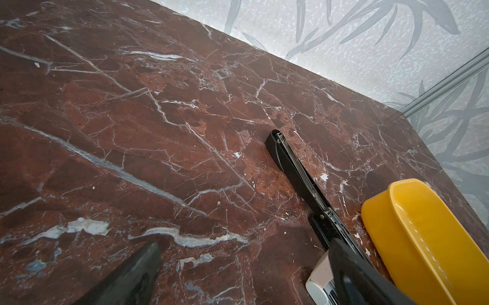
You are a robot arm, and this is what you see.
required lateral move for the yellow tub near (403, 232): right
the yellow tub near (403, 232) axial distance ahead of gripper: 104 millimetres
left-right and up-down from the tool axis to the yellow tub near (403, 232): right by 227 millimetres, down by 116 millimetres
